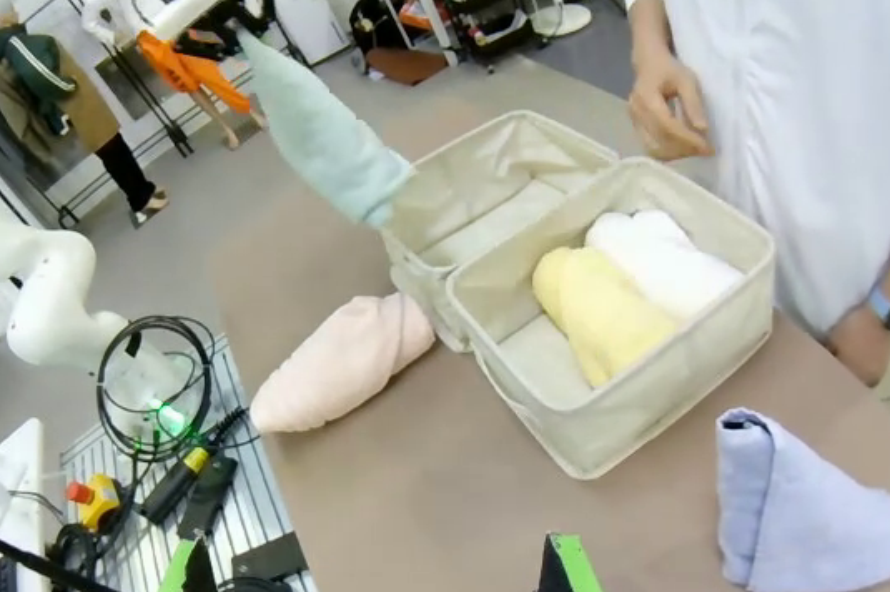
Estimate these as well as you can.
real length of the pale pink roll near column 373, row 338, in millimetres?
The span of the pale pink roll near column 373, row 338 along its longest direction is 234 mm.
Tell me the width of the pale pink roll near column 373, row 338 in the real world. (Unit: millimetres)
A grasp on the pale pink roll near column 373, row 338 requires a jaw opening of about 103 mm.
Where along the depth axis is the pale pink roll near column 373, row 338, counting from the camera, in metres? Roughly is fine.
The estimated depth of the pale pink roll near column 373, row 338 from the camera is 0.70 m.
